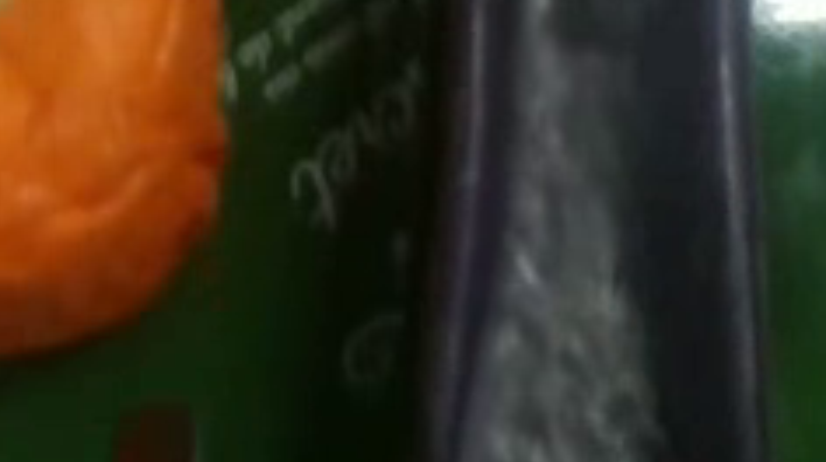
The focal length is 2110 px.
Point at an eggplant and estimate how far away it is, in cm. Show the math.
Position in the image: (593, 281)
Edge pixels: (448, 22), (749, 29)
Apparent span = √((749 - 448)² + (29 - 22)²) = 301 px
Real span ≈ 3.1 cm
Distance = focal length × real span / apparent span = 2110 × 3.1 / 301 = 21.7 cm
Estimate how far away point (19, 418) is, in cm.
24.4
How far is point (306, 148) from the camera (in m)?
0.250
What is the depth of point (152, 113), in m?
0.208
